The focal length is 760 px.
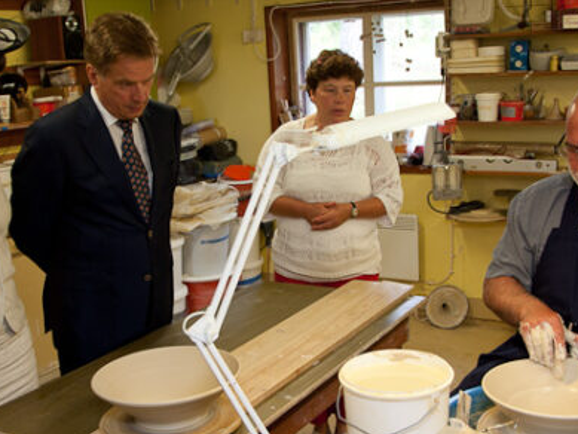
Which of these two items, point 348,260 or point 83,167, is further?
point 348,260

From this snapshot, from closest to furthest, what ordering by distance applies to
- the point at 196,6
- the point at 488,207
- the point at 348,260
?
1. the point at 348,260
2. the point at 488,207
3. the point at 196,6

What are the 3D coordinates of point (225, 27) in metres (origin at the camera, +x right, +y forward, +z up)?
(-0.52, 6.27, 1.54)

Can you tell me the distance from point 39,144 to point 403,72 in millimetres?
3836

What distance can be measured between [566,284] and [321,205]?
1.23 metres

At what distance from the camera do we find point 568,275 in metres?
2.13

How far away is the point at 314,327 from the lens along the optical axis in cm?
240

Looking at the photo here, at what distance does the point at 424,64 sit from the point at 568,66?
3.91 feet

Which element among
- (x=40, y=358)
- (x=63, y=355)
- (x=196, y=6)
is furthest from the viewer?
(x=196, y=6)

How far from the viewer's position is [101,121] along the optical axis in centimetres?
247

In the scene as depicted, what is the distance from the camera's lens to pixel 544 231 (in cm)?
226

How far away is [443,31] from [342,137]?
4420 millimetres

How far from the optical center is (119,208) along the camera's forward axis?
96.8 inches

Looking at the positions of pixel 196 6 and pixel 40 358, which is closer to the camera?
pixel 40 358

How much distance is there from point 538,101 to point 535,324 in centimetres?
339

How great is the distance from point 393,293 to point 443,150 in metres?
2.75

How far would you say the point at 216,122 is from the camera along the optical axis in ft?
21.2

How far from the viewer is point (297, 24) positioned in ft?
20.0

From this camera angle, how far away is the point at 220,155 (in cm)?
603

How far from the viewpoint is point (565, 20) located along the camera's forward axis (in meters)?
4.68

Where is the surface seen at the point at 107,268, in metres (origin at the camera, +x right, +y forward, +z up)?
(-0.59, 2.47, -0.17)

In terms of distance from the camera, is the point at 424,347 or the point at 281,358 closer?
the point at 281,358

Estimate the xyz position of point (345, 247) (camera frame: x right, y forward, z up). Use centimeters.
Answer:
(24, 318, -13)
